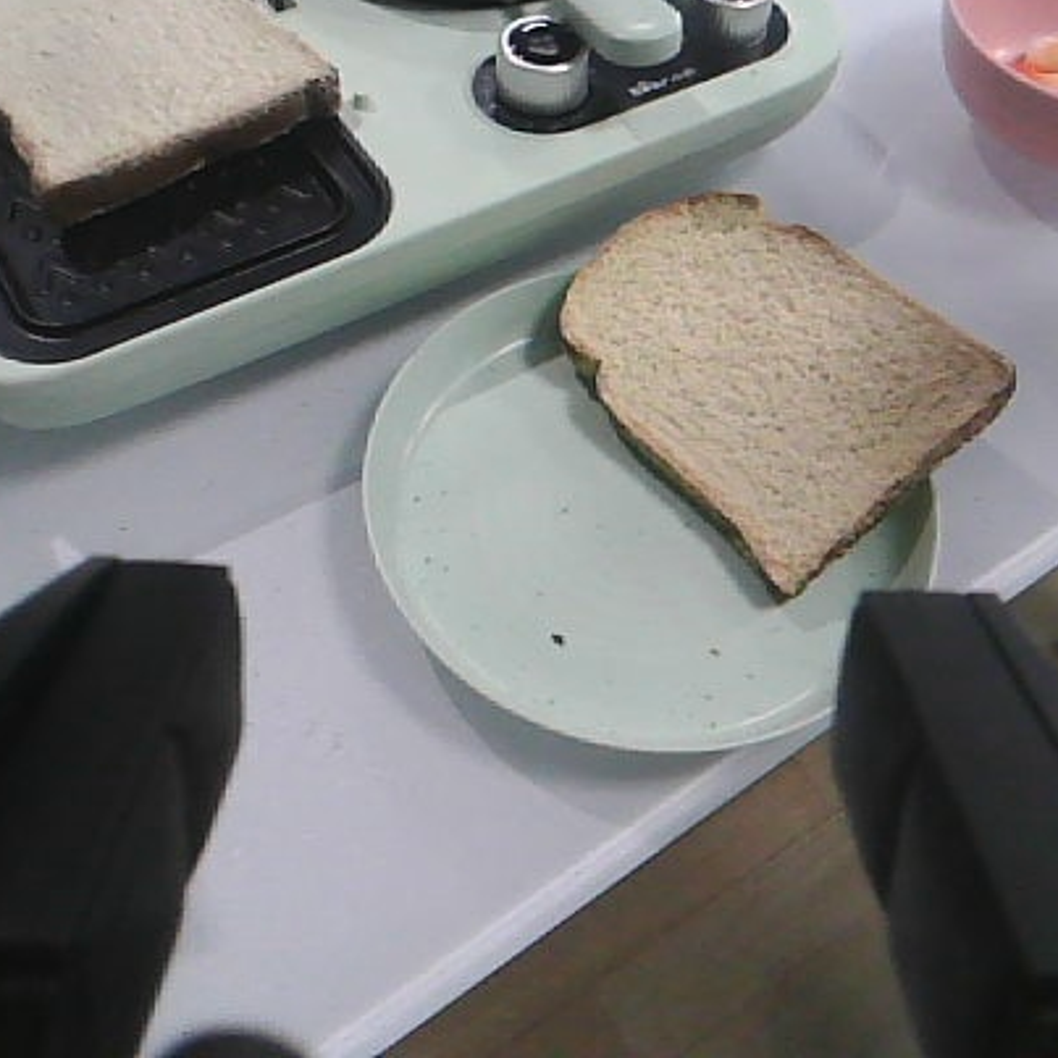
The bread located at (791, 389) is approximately 14 centimeters in width.
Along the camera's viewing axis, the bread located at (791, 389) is 44 centimeters out.
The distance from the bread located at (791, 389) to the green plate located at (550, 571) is 10 centimeters.
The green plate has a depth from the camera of 41 centimeters.
